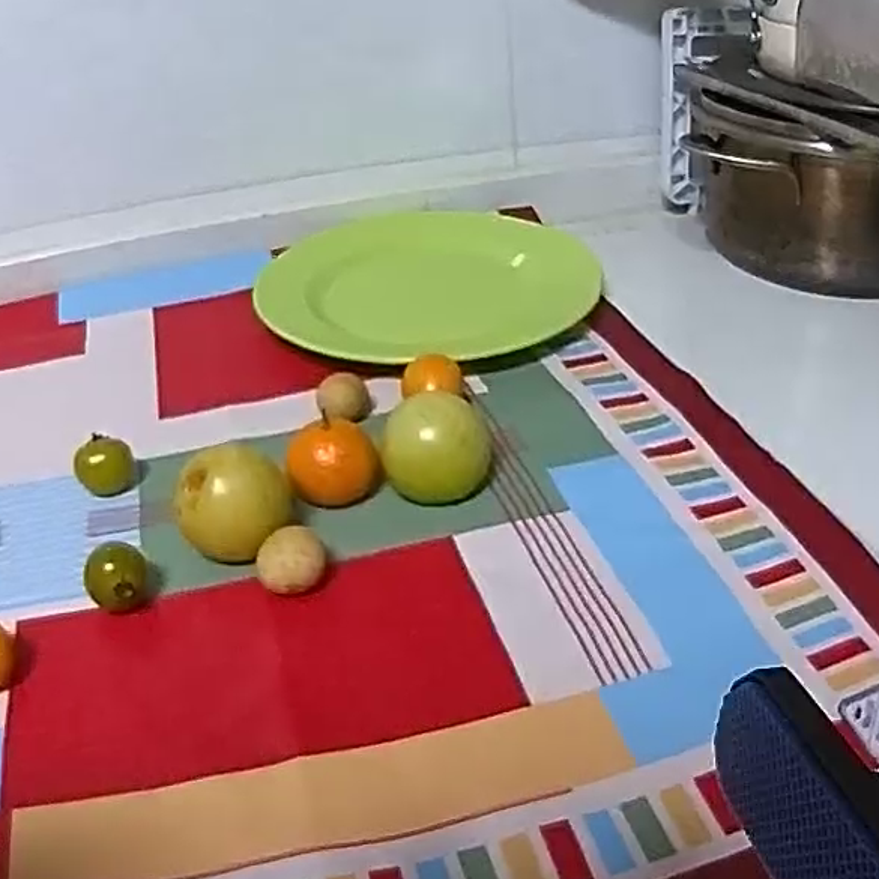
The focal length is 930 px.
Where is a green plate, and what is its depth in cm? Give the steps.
Location: (394, 289)
Edge pixels: (254, 296), (600, 277)
Apparent span = √((600 − 254)² + (296 − 277)²) = 347 px
Real span ≈ 22.1 cm
Distance from the camera = focal length × real span / apparent span = 930 × 22.1 / 347 = 59.2 cm
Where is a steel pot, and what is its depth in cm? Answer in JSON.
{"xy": [812, 214], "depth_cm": 54.1}
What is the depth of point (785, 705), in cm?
9.4
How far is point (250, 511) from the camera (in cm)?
37.3
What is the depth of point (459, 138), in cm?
68.5
